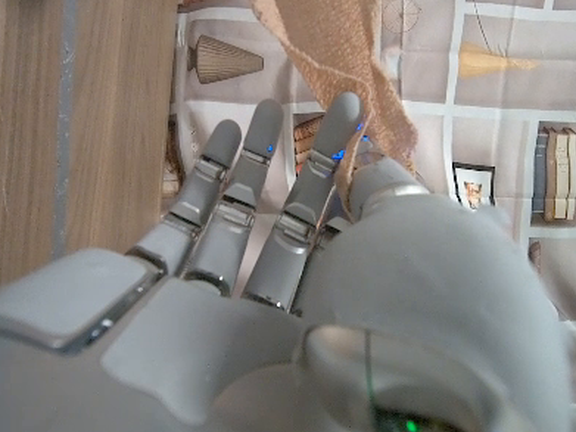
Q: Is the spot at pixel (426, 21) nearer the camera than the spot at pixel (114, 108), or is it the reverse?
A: The spot at pixel (114, 108).
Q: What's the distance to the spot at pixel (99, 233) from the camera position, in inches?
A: 16.9 in.
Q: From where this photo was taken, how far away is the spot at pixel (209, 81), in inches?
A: 23.7 in.
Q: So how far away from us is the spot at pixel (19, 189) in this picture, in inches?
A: 11.9 in.
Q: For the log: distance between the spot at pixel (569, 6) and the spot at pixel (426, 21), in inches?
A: 10.0 in.
